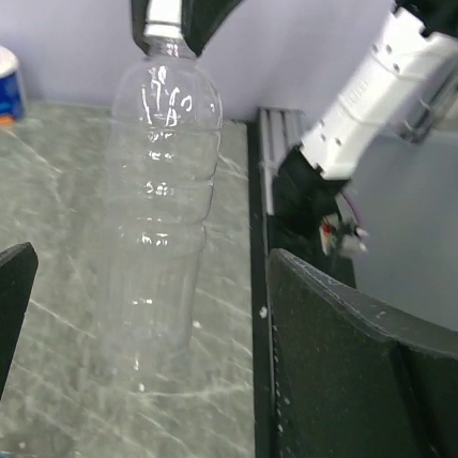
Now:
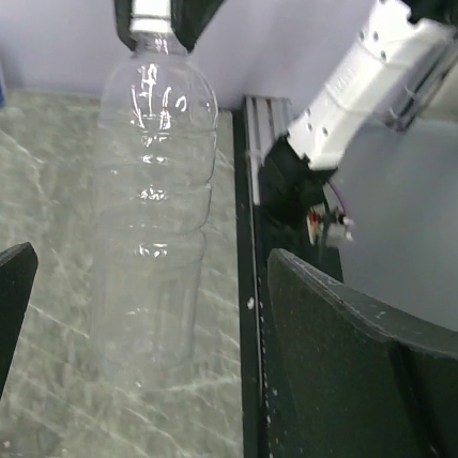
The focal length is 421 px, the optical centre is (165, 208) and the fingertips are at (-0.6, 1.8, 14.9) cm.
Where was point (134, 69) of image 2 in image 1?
[145, 70]
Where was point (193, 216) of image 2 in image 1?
[194, 210]
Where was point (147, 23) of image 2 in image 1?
[159, 28]
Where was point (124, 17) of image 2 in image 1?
[139, 23]
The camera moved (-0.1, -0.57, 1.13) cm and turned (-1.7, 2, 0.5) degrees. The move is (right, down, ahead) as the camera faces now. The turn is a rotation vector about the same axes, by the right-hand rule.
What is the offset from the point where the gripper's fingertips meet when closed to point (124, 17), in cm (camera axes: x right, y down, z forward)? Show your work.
Same point in image 1: (139, 23)
Lens distortion: small
With the camera's turn undone = (139, 23) rotated by (1.7, -2, -0.5) degrees = (122, 8)
Shift in y = 8 − 17 = -9 px, too small to triangulate
Estimated depth ≈ 20.1 cm
Right of the camera = (x − centre x) × depth / focal length = (124 − 165) × 20.1 / 421 = -2.0 cm
Down from the camera = (y − centre y) × depth / focal length = (17 − 208) × 20.1 / 421 = -9.1 cm
From the fingertips = (right, down, depth) − fingertips = (-2.0, -9.1, 20.1) − (-0.6, 1.8, 14.9) = (-1.4, -10.9, 5.2) cm
Between the fingers? no
